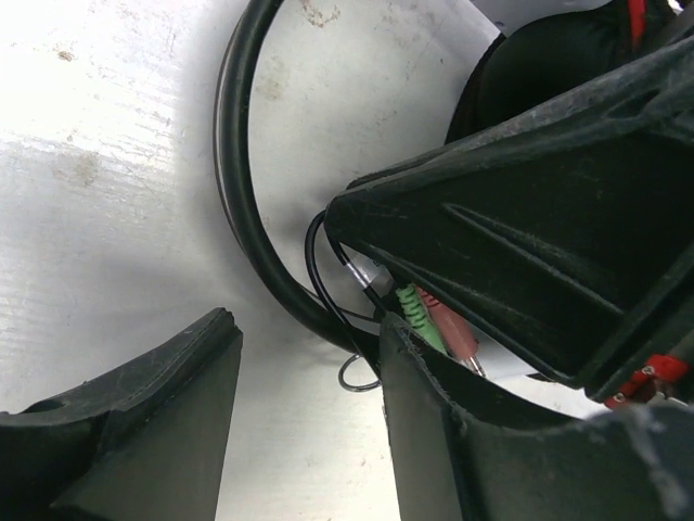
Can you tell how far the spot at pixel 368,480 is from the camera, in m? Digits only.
0.216
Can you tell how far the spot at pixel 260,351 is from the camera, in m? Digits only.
0.175
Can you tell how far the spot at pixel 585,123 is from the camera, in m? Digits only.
0.098
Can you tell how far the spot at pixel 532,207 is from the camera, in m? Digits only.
0.111
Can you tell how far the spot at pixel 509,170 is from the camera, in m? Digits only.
0.111
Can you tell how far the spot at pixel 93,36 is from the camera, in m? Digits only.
0.130
